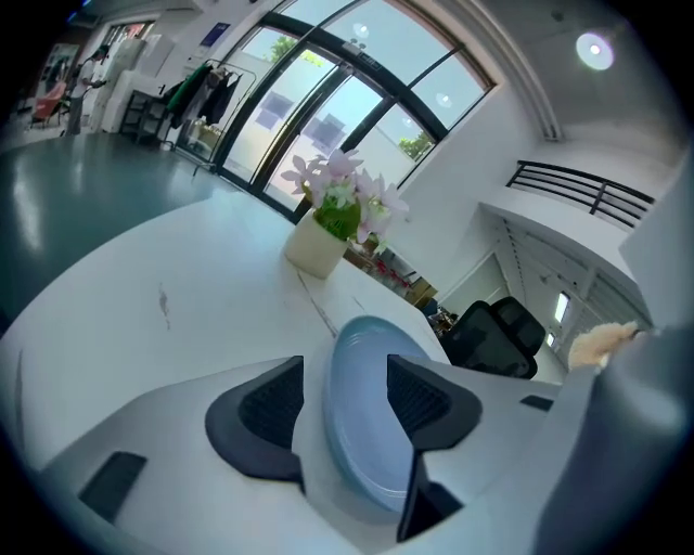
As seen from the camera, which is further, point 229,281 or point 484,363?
point 484,363

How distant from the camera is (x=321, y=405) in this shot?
12.3cm

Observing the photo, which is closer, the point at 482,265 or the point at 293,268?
the point at 293,268

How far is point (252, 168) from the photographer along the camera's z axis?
1.912 metres

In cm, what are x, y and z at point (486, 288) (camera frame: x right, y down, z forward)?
(337.1, 27.7, 328.3)

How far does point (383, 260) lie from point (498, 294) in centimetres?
381.2

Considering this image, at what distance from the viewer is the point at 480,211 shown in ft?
7.370

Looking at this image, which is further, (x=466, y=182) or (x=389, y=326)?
(x=466, y=182)

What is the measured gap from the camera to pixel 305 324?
0.186m

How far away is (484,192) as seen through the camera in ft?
6.805

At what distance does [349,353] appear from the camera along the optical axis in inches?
7.36

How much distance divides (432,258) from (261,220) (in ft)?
9.468

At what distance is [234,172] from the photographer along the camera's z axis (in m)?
1.897

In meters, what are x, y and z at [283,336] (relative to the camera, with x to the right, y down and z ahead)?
(-0.065, 0.060, 0.154)

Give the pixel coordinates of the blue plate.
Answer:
[364,433]

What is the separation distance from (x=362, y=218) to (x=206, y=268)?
19.4 cm

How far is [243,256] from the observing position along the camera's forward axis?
0.192m

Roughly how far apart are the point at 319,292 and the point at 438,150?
276.5 centimetres
